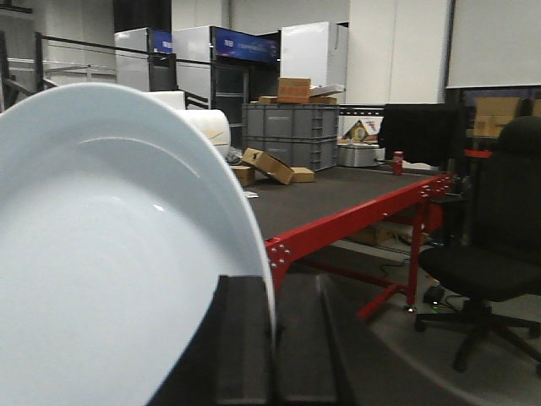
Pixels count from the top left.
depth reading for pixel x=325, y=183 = 80.0 in.
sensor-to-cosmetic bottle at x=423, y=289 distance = Not in this picture.
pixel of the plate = x=111, y=255
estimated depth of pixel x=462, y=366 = 71.1 in.
